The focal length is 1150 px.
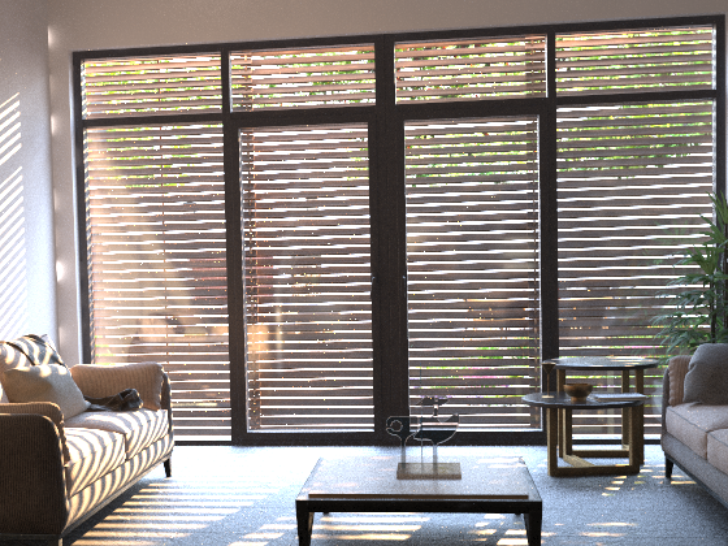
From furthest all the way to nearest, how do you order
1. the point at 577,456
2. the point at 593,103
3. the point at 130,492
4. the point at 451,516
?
the point at 593,103 → the point at 577,456 → the point at 130,492 → the point at 451,516

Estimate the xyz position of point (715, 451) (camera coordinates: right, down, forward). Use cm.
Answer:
(166, 85, 561)

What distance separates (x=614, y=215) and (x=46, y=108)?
4.09 metres

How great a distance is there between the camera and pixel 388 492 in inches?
198

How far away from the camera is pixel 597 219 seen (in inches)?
324

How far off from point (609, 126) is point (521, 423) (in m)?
2.15

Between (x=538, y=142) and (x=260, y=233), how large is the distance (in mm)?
2056

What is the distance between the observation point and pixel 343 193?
8338mm

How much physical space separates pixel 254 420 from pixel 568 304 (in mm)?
2397

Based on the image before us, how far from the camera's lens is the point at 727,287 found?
24.1 feet

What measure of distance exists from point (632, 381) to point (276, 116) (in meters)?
3.13

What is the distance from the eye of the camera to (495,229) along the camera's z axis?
8279mm

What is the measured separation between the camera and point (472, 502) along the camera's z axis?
4903 mm

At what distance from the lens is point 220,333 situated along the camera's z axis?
8399 millimetres

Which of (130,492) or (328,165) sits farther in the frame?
(328,165)

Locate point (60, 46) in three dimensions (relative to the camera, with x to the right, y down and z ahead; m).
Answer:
(-2.20, -1.65, 8.28)

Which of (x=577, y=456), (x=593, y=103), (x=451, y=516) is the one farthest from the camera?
(x=593, y=103)

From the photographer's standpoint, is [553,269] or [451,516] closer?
[451,516]

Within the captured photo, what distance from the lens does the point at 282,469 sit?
287 inches

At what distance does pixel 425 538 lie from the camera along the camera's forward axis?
5.44 m

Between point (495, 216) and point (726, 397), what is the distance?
240cm

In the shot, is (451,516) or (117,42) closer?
(451,516)

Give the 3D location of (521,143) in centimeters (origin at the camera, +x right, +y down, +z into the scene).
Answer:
(109, -90, 826)
